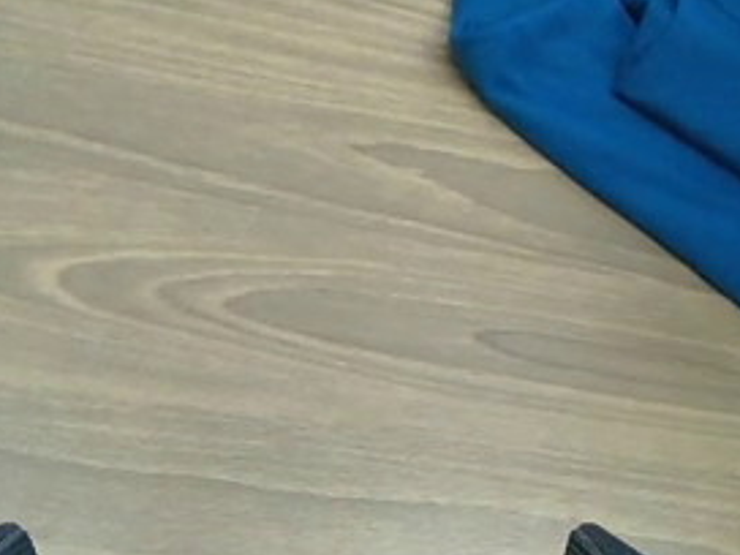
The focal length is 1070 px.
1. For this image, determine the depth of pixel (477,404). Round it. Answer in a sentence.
The distance between the lens and pixel (477,404) is 39 cm.
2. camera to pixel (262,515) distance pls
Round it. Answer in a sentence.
The depth of pixel (262,515) is 34 cm.
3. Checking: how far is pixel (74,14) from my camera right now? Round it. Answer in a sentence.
Pixel (74,14) sits 41 cm from the camera.
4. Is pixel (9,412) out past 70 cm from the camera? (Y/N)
N
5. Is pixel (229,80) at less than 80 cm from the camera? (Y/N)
Y
